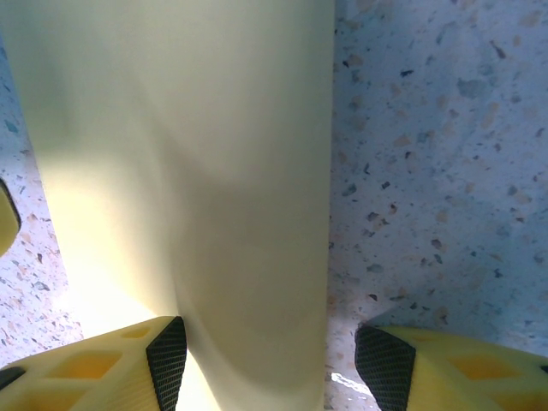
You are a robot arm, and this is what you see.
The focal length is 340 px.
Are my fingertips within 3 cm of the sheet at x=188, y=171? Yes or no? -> no
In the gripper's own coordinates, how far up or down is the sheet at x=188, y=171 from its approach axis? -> up 4.4 cm
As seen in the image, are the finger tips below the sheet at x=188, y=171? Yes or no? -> yes
